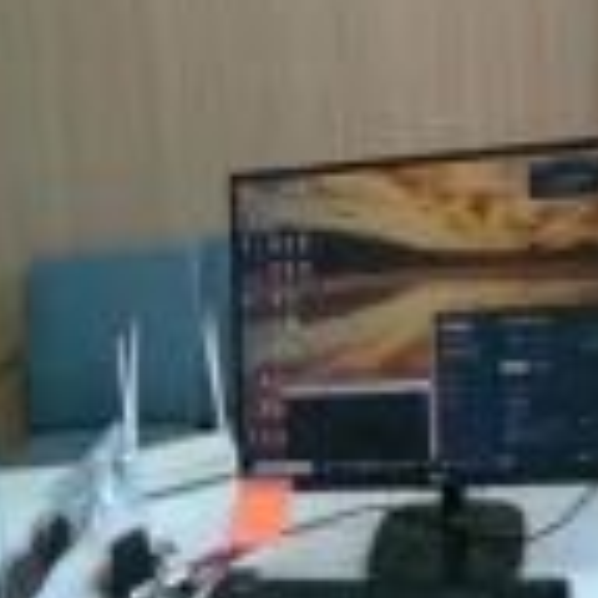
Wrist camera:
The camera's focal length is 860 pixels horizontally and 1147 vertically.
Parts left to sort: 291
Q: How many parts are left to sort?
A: There are 291 parts left to sort.
Q: Is pixel [28, 426] more in the foreground than pixel [158, 557]?
A: No.
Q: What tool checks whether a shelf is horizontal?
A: A spirit level
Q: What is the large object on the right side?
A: A computer monitor
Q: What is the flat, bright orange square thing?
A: A sticky note
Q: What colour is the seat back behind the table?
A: Blue
